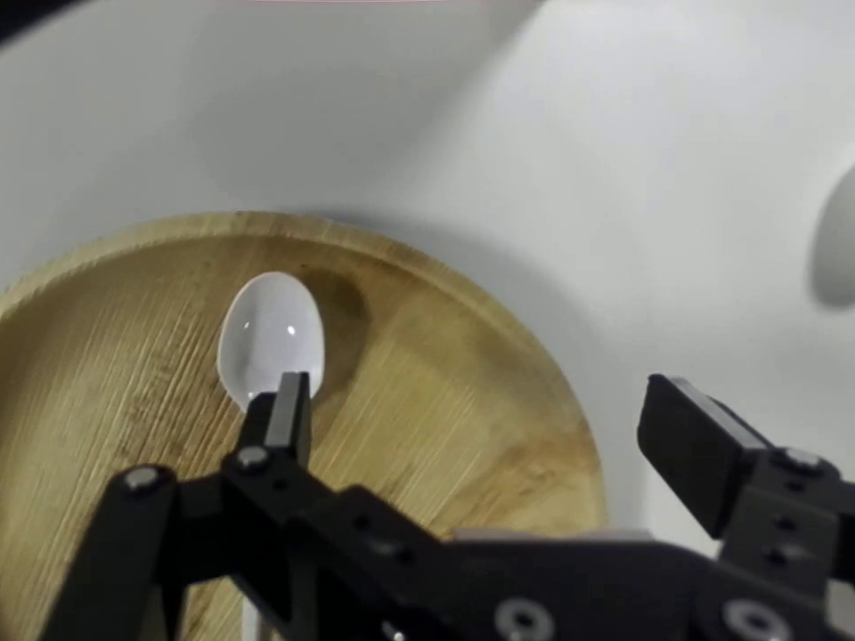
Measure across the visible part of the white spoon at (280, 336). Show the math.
Real size ≈ 3.7 cm
Edges: (217, 350), (322, 327)
Size in pixels = √((322 - 217)² + (350 - 327)²) = 107 px
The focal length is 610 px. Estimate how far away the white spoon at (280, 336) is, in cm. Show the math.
Distance from the camera = focal length · real size / size in pixels = 610 · 3.7 / 107 = 21.1 cm
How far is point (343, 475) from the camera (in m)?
0.234
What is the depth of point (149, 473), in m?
0.109
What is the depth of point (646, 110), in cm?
23.5
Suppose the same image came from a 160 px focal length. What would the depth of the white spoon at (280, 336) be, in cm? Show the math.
Distance from the camera = focal length · real size / size in pixels = 160 · 3.7 / 107 = 5.5 cm
